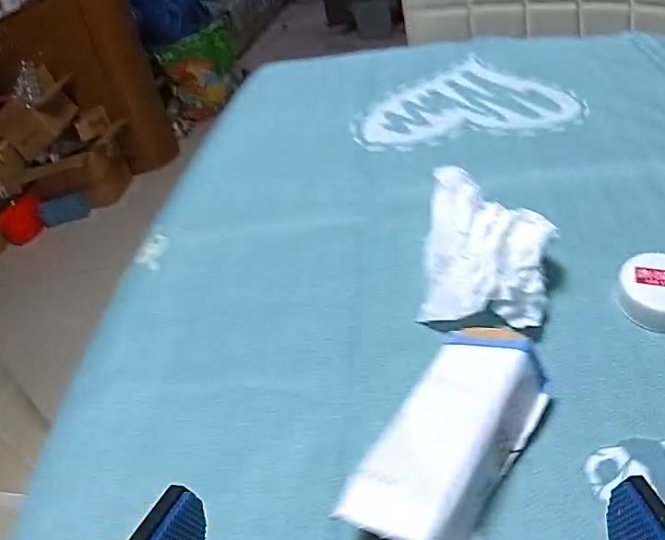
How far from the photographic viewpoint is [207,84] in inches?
96.31

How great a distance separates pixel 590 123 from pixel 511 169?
3.27 inches

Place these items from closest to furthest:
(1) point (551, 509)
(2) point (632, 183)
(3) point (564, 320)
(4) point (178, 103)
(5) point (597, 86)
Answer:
(1) point (551, 509) → (3) point (564, 320) → (2) point (632, 183) → (5) point (597, 86) → (4) point (178, 103)

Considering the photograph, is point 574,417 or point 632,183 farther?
point 632,183

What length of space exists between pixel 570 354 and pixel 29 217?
7.623 feet

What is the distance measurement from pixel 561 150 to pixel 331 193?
0.468ft

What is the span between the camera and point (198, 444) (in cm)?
21.6

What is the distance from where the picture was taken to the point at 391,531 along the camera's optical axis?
5.63 inches

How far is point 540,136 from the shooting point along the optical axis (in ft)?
1.118

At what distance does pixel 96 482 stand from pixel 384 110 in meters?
0.317

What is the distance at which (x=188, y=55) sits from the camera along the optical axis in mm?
2370

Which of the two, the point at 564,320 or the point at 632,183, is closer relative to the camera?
the point at 564,320

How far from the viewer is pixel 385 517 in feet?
0.482

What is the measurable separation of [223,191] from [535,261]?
0.220 meters

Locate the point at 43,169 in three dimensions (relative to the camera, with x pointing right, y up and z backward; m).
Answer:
(-1.140, 0.417, -2.007)

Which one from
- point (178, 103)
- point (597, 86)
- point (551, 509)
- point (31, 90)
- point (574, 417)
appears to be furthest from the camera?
point (178, 103)

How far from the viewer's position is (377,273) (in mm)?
270

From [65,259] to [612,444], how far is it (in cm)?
205.2

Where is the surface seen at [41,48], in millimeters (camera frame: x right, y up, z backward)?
(-1163, 892, -1914)

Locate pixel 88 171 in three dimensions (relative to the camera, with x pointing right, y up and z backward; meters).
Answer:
(-0.951, 0.394, -2.038)

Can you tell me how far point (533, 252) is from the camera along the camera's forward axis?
22.1cm

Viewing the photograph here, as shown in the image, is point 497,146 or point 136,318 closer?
point 136,318

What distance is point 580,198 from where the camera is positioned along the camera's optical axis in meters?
0.283
